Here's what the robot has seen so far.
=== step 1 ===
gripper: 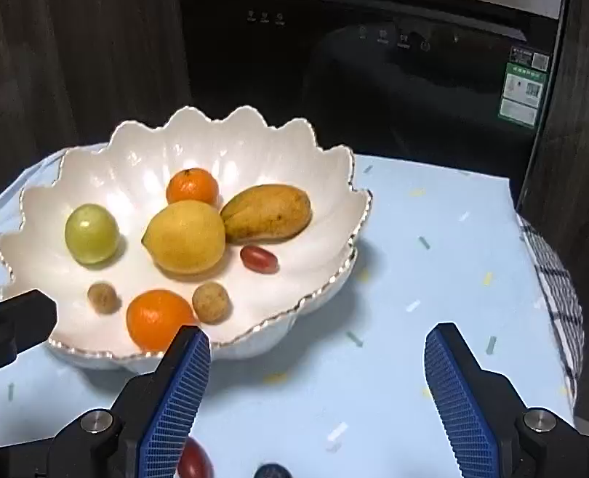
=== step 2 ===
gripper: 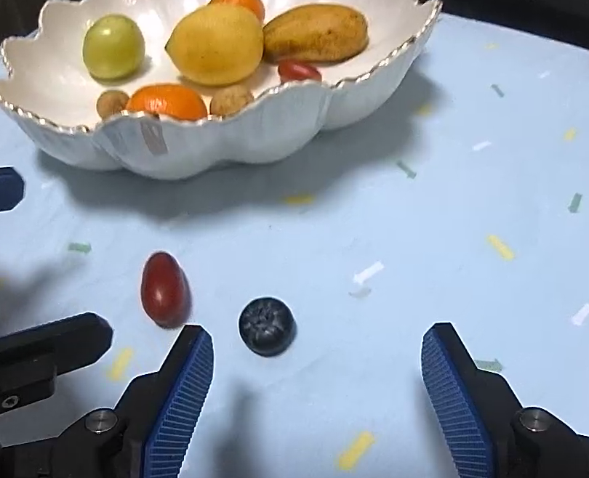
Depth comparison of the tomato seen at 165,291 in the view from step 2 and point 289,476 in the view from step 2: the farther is the tomato seen at 165,291 in the view from step 2.
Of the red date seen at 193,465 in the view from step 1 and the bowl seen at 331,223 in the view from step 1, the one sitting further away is the bowl.
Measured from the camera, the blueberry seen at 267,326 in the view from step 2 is 16.3 cm away.
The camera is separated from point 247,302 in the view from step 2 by 18.3 cm.
